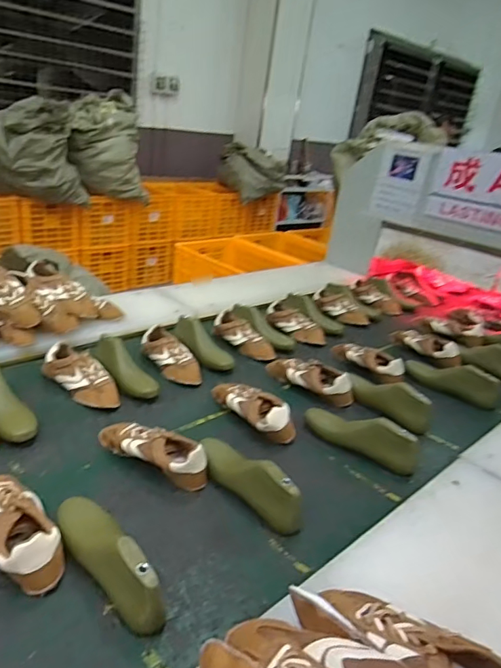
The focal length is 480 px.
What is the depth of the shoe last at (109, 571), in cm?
68.6
